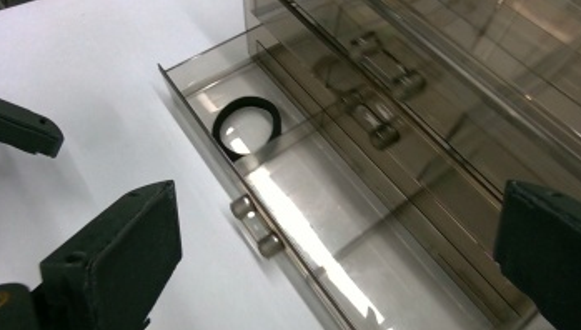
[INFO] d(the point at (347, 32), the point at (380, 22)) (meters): 0.023
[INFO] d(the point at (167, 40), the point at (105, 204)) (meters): 0.134
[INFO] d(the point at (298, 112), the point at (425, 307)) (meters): 0.138
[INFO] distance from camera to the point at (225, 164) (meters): 0.198
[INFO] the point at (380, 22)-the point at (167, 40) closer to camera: point at (380, 22)
